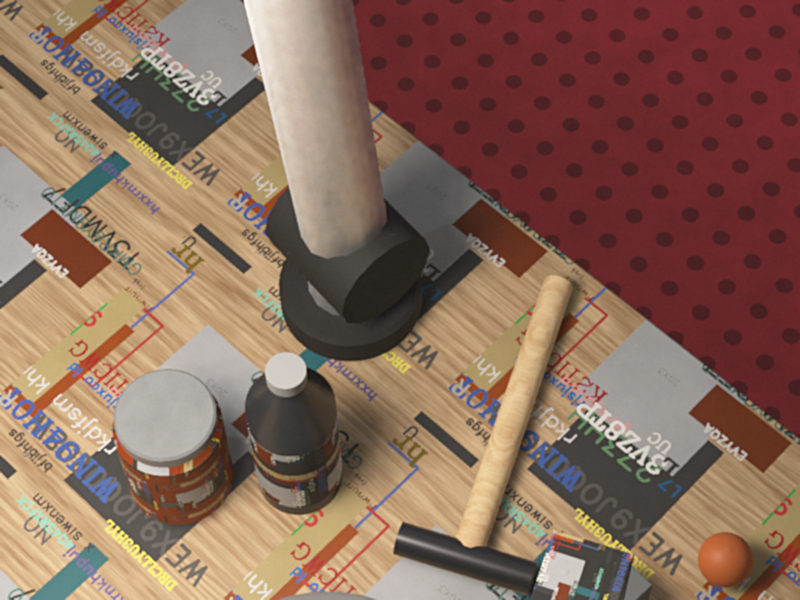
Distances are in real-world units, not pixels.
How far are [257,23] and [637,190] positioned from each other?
4.733ft

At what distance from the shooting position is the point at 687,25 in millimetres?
2800

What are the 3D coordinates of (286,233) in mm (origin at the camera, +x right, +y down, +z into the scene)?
(-90, -53, 1575)

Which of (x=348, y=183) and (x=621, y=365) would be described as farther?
(x=621, y=365)

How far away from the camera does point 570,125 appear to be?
2.718m

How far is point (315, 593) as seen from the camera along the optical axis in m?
1.536

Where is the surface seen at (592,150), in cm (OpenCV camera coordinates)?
(26.2, -20.3, 269.8)

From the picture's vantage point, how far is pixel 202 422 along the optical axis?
1.494 m

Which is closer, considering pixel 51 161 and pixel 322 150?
pixel 322 150

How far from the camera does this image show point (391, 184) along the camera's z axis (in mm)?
1739

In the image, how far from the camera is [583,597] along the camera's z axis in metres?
1.264

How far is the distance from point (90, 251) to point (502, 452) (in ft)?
1.331

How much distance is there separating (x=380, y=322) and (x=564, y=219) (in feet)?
3.436

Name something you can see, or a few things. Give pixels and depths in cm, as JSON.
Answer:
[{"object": "jar", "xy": [173, 446], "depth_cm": 148.4}, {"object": "ball", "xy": [725, 559], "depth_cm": 151.7}]

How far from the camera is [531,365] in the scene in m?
1.620

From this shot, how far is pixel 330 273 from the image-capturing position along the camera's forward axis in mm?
1553

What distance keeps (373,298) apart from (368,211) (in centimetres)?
10.2

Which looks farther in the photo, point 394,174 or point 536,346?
point 394,174
